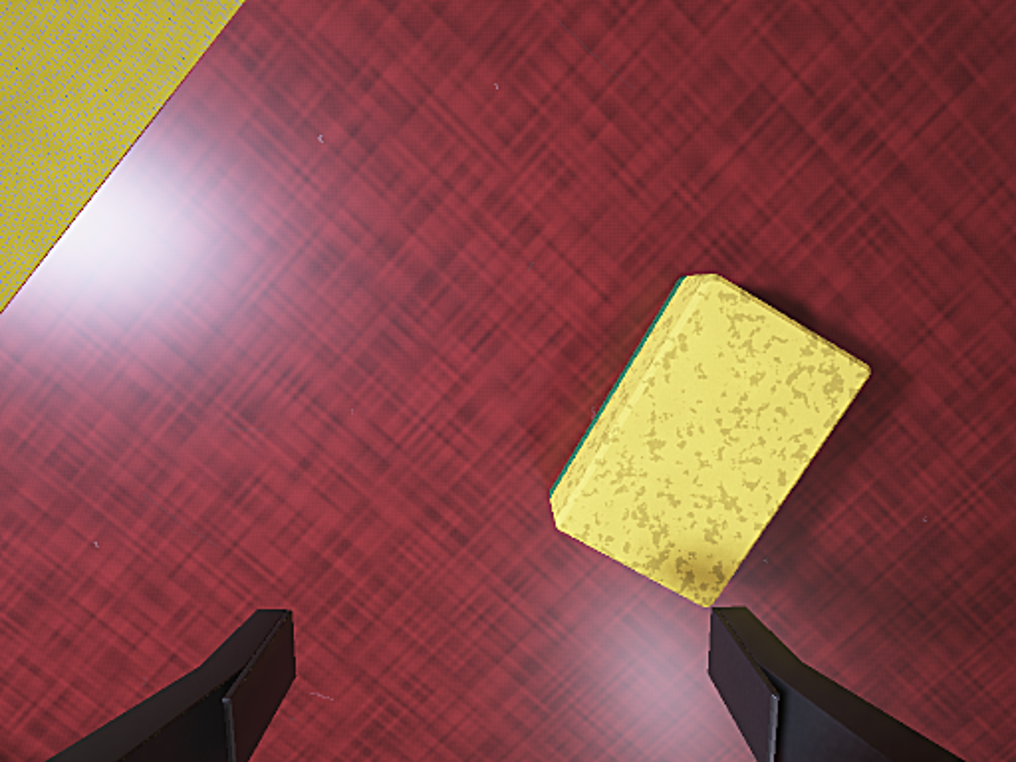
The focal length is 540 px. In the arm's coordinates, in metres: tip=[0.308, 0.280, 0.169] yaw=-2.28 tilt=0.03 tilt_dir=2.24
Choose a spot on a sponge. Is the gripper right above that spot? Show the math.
Sponge: at (703, 437)
Where the gripper would land: (504, 460)
Error right in the image ≈ 0.072 m
Error up in the image ≈ 0.018 m
Image right, in the arm's axes = (cos(yaw), sin(yaw)) = (cos(-2.28), sin(-2.28)) = (-0.651, -0.759)
Image up, in the arm's axes = (-sin(yaw), cos(yaw)) = (0.759, -0.651)
Move = error right × image right + error up × image up = 0.072 × (-0.651, -0.759) + 0.018 × (0.759, -0.651) = (-0.033, -0.066) m
Goal = tip + move = (0.308, 0.280) + (-0.033, -0.066) = (0.275, 0.214) m
Distance to move = √((-0.033)² + (-0.066)²) = 0.074 m
Lined up (within 0.02 m)? 0.074 ≥ 0.02, so no
